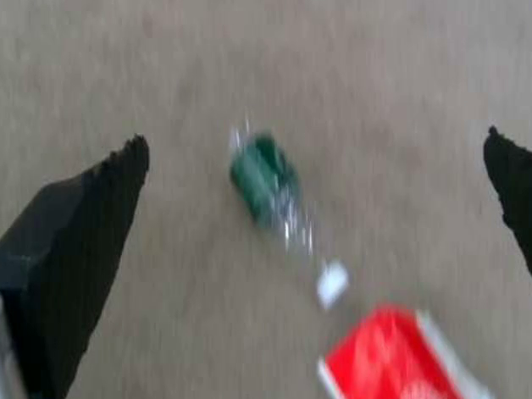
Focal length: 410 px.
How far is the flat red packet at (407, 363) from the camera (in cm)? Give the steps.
Actual size ≈ 12.5 cm
Opposite edges: (318, 363), (462, 363)
Size in the image = 462 − 318 = 144 px
Depth = focal length × actual size ÷ size in the image = 410 × 12.5 ÷ 144 = 35.6 cm
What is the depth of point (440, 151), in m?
0.55
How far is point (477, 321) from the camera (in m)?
0.44
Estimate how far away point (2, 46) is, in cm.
55.8
